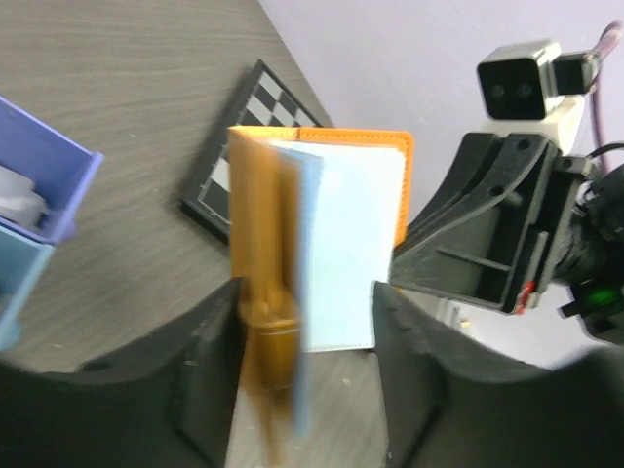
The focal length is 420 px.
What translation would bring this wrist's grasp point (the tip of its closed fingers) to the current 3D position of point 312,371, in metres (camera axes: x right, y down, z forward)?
(0.002, 0.127, 0.295)

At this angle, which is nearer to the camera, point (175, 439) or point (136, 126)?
point (175, 439)

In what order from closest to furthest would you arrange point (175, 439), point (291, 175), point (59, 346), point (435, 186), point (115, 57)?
point (175, 439) < point (291, 175) < point (59, 346) < point (115, 57) < point (435, 186)

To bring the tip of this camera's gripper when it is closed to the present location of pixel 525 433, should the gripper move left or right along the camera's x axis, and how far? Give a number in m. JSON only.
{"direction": "right", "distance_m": 0.026}

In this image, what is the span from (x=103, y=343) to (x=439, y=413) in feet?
0.948

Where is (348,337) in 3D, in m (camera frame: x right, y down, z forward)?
(0.015, 0.043, 0.173)

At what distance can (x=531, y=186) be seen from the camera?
22.9cm

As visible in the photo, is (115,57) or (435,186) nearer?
(115,57)

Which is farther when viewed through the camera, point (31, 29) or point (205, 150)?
point (205, 150)

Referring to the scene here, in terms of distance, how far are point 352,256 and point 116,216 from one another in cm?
25.7

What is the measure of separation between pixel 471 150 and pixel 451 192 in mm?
35

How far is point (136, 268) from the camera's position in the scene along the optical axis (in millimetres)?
342

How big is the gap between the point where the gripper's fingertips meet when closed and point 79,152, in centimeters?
20.1

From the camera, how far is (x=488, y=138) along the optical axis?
0.250m

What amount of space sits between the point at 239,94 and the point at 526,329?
25.89 inches

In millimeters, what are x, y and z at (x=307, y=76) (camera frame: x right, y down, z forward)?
(-8, -287, 764)

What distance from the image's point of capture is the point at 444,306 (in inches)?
30.80

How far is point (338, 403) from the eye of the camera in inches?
17.89

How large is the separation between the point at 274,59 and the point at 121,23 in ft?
0.946

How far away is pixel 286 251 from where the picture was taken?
0.129m

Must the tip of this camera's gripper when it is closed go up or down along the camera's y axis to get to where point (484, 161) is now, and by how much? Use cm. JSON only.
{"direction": "up", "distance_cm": 6.1}

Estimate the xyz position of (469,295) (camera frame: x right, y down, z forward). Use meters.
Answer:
(0.088, 0.035, 0.235)

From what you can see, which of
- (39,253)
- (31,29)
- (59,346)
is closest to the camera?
(39,253)

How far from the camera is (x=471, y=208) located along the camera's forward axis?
22.2 cm

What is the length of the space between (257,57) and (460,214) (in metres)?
0.530

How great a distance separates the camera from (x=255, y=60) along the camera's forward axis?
0.641 meters

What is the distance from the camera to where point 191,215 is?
403 millimetres
